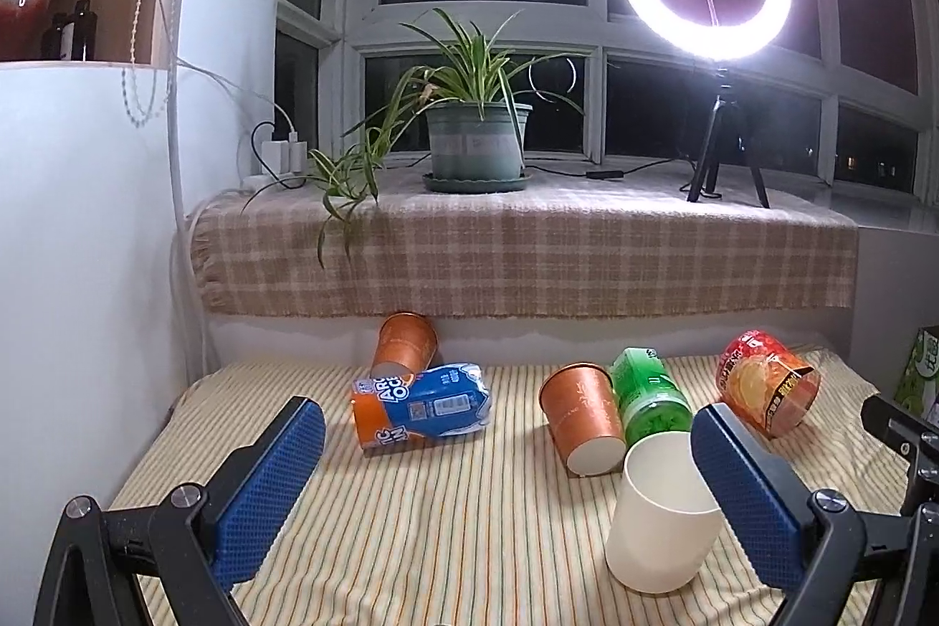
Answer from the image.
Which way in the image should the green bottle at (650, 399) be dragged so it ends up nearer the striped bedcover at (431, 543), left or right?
left
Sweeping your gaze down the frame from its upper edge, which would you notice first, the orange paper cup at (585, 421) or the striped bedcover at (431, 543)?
the orange paper cup
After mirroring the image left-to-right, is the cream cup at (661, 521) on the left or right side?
left
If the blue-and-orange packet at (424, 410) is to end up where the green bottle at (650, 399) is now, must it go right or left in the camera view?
right
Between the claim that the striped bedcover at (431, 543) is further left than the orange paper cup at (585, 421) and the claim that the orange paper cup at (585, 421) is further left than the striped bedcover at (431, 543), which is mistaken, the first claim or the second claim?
the second claim
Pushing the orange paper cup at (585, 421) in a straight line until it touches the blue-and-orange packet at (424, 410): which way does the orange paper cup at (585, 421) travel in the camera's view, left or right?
left
